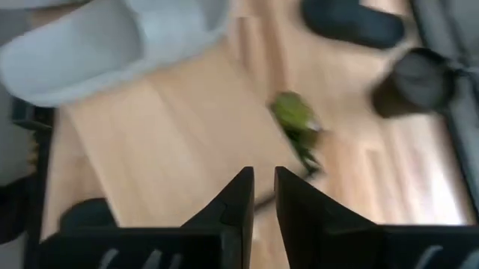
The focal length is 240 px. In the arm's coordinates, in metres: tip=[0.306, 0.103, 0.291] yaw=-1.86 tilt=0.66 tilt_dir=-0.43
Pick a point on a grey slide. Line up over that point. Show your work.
Grey slide: at (120, 37)
Going straight down, the gripper lands at: (230, 199)
Gap right in the picture ~ -0.131 m
Gap up in the picture ~ 0.160 m
Picture right, in the arm's axes = (cos(yaw), sin(yaw)) = (cos(-1.86), sin(-1.86)) = (-0.285, -0.958)
Picture up, in the arm's axes = (-sin(yaw), cos(yaw)) = (0.958, -0.285)
Move = gap right * picture right + gap up * picture up = -0.131 * (-0.285, -0.958) + 0.160 * (0.958, -0.285) = (0.191, 0.080) m
New position = tip + move = (0.306, 0.103) + (0.191, 0.080) = (0.497, 0.183) m
Distance to move = sqrt(0.191**2 + 0.080**2) = 0.207 m
Already lined up (within 0.02 m)? 0.207 >= 0.02, so no
